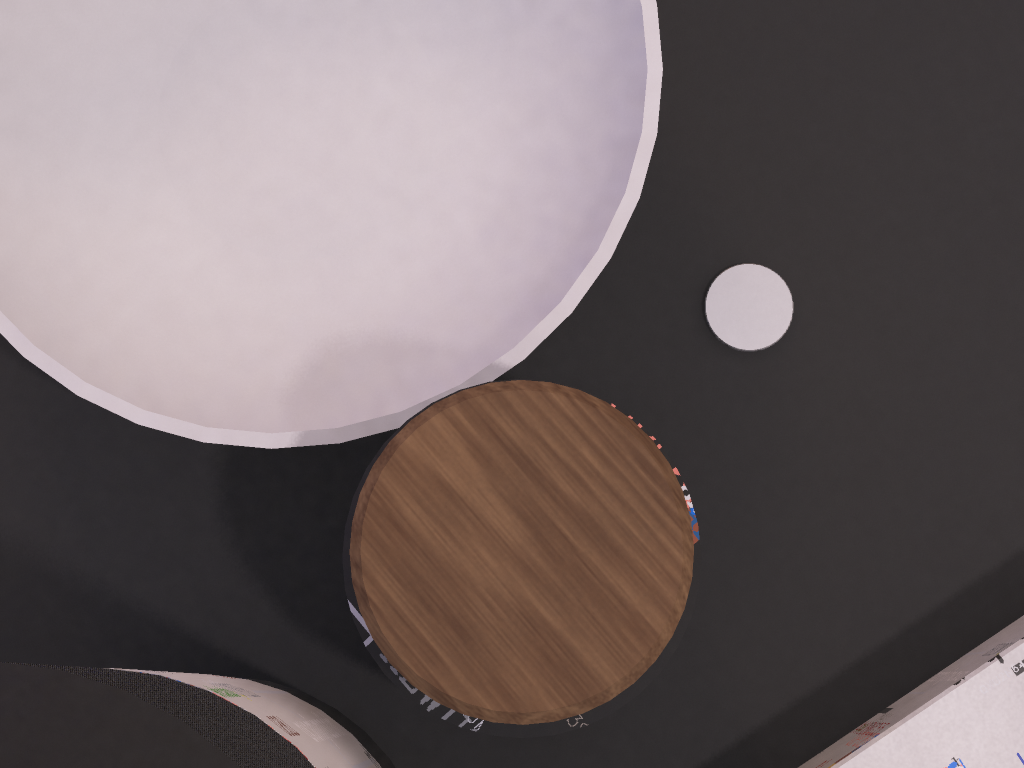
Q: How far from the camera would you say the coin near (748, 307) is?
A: 51.2 cm
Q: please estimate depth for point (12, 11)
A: 49.8 cm
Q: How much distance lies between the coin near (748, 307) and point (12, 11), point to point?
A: 16.6 cm
